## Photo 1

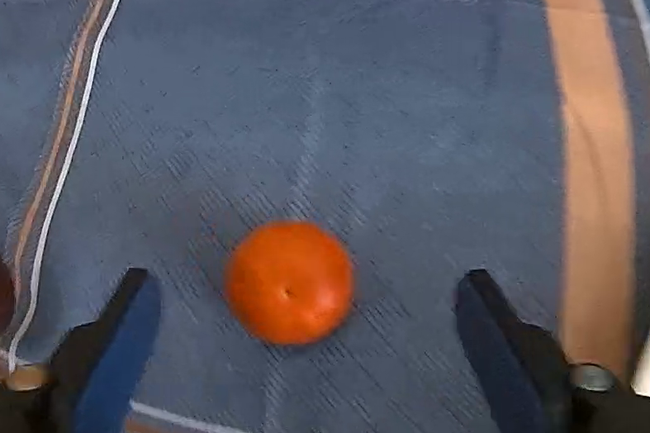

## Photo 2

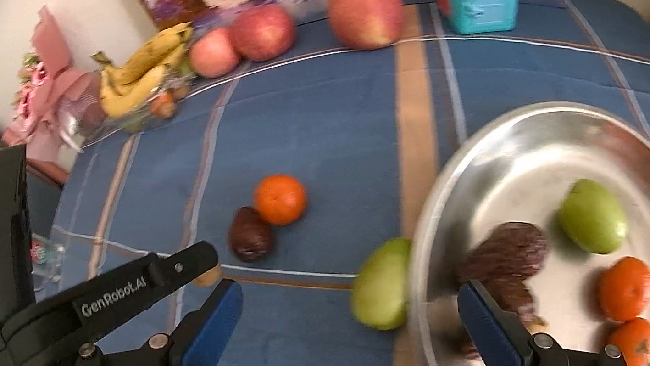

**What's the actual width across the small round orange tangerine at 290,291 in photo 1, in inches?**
1.5 inches

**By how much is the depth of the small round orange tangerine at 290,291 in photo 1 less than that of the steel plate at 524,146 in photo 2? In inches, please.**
1.0 inches

